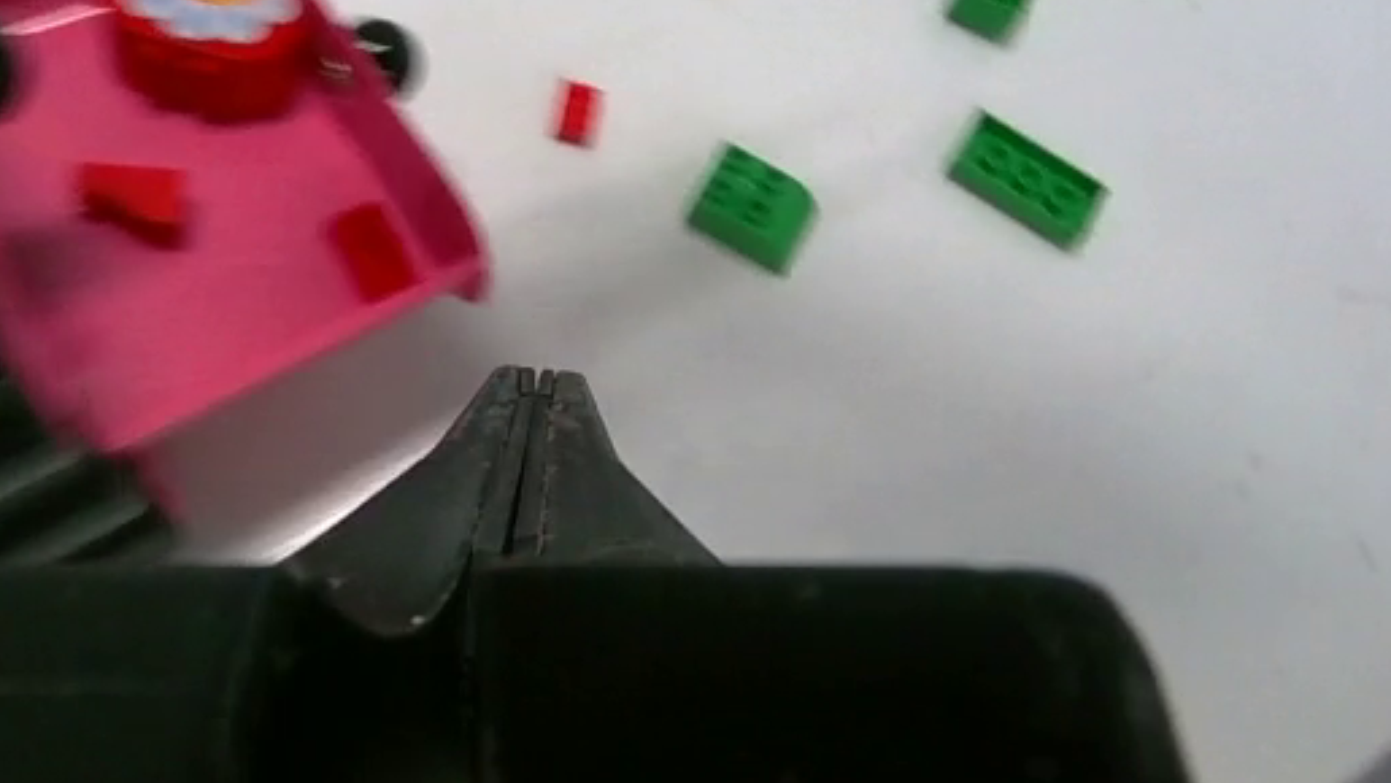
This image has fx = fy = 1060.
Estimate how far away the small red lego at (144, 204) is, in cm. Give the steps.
Actual span ≈ 3.0 cm
Edge pixels: (80, 199), (185, 208)
Span in pixels = √((185 − 80)² + (208 − 199)²) = 105 px
Depth = focal length × actual span ÷ span in pixels = 1060 × 3.0 ÷ 105 = 30.3 cm
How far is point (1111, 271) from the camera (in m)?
0.449
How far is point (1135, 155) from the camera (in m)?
0.475
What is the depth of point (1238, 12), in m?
0.520
